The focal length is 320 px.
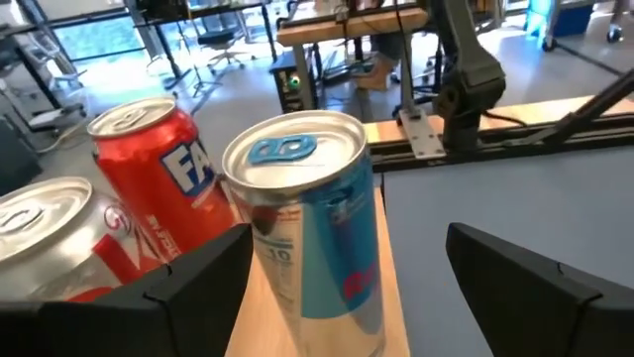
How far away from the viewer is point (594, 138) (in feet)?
1.795

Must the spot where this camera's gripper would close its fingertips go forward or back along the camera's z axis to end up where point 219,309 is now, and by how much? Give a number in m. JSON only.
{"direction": "back", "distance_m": 0.029}

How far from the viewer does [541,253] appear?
398mm

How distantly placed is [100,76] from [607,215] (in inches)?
174.13

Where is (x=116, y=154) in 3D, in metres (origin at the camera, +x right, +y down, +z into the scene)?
(-0.121, -0.016, 0.189)

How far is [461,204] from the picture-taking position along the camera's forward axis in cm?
49.5

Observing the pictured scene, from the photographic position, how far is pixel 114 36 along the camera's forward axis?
3.326m

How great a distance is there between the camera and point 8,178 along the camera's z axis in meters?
2.323

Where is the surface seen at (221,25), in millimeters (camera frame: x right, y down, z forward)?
(-1025, -1609, 3304)

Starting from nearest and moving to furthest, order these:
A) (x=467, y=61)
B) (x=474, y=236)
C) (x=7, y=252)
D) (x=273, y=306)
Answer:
(x=474, y=236)
(x=7, y=252)
(x=273, y=306)
(x=467, y=61)

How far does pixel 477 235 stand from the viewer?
0.093m

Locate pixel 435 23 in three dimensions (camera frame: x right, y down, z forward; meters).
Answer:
(0.174, -0.237, 0.480)

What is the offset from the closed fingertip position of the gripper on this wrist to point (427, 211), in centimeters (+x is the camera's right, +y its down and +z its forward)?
(15.6, 2.9, 38.5)

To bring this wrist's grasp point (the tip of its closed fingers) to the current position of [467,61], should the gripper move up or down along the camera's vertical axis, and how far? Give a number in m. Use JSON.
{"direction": "up", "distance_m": 0.187}

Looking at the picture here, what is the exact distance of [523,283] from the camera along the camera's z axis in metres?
0.071

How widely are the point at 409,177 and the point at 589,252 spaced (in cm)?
27.2

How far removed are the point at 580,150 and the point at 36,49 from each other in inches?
157.24

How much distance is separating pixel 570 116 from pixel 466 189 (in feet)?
0.726

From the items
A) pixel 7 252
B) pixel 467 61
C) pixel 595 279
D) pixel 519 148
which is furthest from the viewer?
pixel 519 148

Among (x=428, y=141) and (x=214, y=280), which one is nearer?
(x=214, y=280)

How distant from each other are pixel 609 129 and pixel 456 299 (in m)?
0.465

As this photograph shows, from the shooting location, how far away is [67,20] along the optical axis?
10.183 ft

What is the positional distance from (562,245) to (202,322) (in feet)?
1.550

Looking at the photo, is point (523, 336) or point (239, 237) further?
point (239, 237)

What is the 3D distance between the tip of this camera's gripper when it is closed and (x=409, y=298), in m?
0.308

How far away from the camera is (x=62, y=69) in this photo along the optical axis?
316.4cm

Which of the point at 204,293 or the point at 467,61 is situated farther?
the point at 467,61
